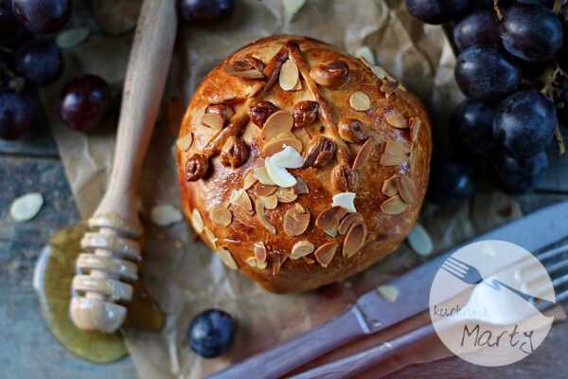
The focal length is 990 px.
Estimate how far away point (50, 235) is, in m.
0.467
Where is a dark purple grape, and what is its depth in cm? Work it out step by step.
Pixel: (486, 74)
Edge pixels: (456, 63), (518, 85)
Apparent size = sqrt((518 - 456)^2 + (85 - 63)^2) = 66 px
Physical size ≈ 2.7 cm
Depth = focal length * physical size / apparent size = 990 * 2.7 / 66 = 40.5 cm
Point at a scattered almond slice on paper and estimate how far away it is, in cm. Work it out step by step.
Pixel: (420, 241)
Edge pixels: (414, 227), (427, 256)
Apparent size = sqrt((427 - 414)^2 + (256 - 227)^2) = 32 px
Physical size ≈ 1.4 cm
Depth = focal length * physical size / apparent size = 990 * 1.4 / 32 = 43.3 cm
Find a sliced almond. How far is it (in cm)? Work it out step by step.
Pixel: (281, 144)
Edge pixels: (262, 149), (301, 141)
Apparent size = sqrt((301 - 262)^2 + (149 - 141)^2) = 40 px
Physical size ≈ 1.6 cm
Depth = focal length * physical size / apparent size = 990 * 1.6 / 40 = 39.6 cm
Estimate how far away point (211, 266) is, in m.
0.463
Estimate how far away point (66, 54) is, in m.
0.472
